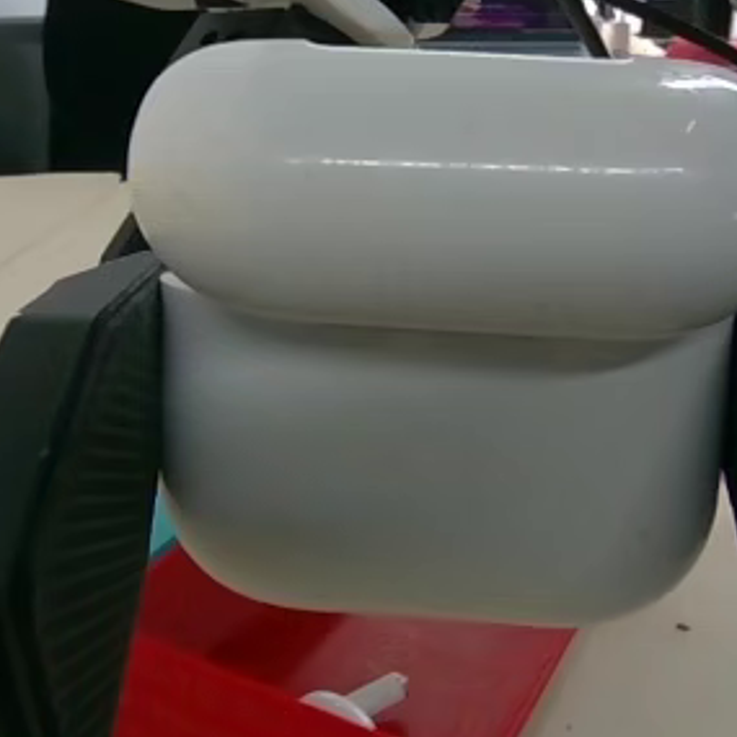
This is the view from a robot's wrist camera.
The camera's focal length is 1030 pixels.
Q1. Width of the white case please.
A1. 4.8 centimetres.

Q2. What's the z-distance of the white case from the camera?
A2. 8.5 centimetres.

